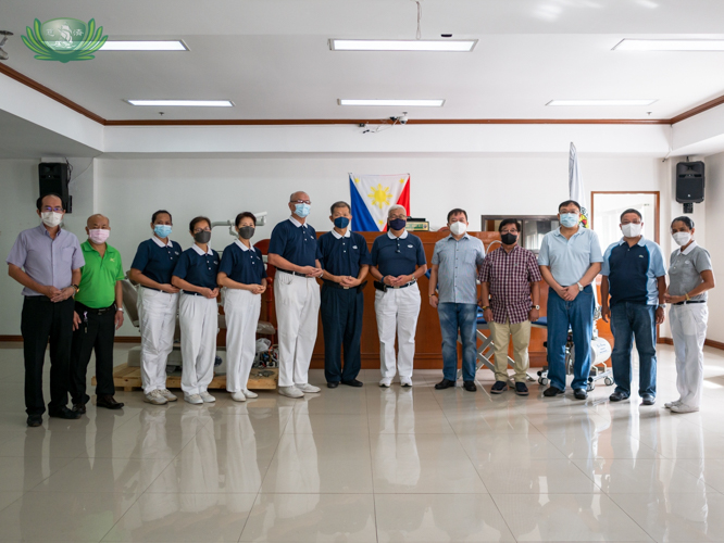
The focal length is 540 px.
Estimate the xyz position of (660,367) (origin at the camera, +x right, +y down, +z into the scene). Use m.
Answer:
(3.54, 1.14, 6.42)

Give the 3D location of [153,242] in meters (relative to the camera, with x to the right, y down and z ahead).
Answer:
(-1.78, -0.25, 4.62)

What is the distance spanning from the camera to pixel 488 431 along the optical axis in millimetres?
3879

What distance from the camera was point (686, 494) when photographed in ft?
9.05

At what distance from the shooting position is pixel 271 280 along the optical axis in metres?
6.23

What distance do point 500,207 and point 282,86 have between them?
13.3 ft

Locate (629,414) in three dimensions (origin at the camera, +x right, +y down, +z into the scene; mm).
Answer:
(2141, 1142, 4328)

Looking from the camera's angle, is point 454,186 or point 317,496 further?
point 454,186

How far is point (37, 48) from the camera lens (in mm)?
5230

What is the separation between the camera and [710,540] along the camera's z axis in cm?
229

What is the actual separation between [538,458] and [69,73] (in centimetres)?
634

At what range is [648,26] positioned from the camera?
13.4 feet

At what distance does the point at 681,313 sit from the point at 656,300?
31 centimetres

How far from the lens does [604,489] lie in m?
2.82

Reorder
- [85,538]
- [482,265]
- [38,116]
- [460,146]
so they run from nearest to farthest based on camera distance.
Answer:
[85,538] < [482,265] < [38,116] < [460,146]

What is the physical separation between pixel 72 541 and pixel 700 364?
4375mm

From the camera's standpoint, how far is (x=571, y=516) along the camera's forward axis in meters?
2.50

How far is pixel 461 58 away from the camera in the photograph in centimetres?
577

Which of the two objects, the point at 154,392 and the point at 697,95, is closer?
the point at 154,392

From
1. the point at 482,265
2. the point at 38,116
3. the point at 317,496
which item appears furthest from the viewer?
the point at 38,116

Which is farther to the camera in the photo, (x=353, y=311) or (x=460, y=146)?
(x=460, y=146)

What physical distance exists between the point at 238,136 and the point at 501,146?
13.2ft

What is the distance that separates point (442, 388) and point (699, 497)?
2.70 metres
